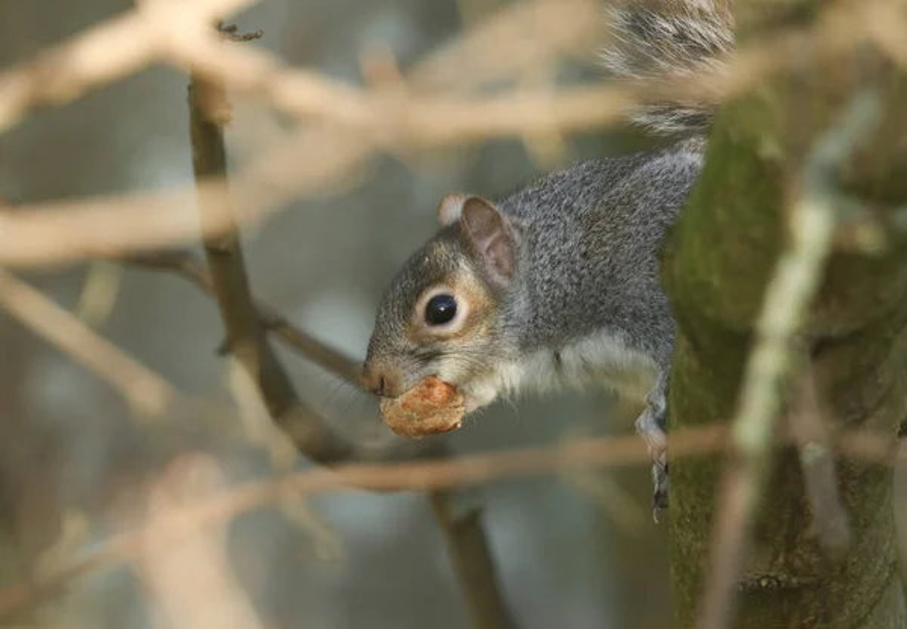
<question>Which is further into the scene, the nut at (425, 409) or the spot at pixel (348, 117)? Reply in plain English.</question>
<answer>I think the nut at (425, 409).</answer>
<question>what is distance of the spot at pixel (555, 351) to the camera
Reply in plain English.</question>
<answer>Somewhere near 606 mm.</answer>
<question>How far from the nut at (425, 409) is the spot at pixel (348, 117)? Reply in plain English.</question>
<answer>approx 189 mm</answer>
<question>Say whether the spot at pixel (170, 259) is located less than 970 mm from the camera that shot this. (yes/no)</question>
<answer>Yes</answer>
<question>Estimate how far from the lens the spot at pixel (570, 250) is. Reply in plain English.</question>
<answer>The camera is 612 mm from the spot at pixel (570, 250).</answer>
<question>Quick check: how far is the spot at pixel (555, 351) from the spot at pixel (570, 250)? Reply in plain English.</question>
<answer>Somewhere around 32 mm.</answer>
